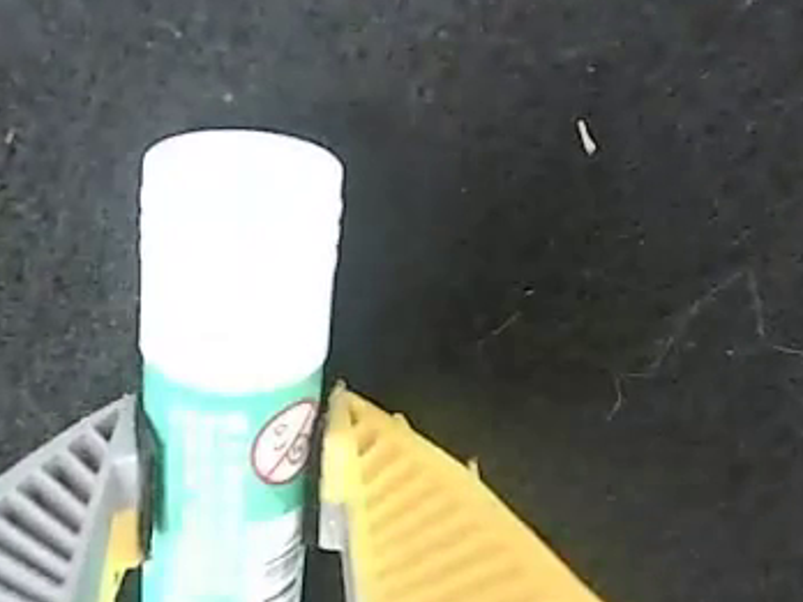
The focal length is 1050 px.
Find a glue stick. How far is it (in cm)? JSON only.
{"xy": [236, 400], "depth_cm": 11.0}
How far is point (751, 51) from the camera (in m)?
0.118
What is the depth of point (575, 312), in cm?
13.1
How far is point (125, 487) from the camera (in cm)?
11.3
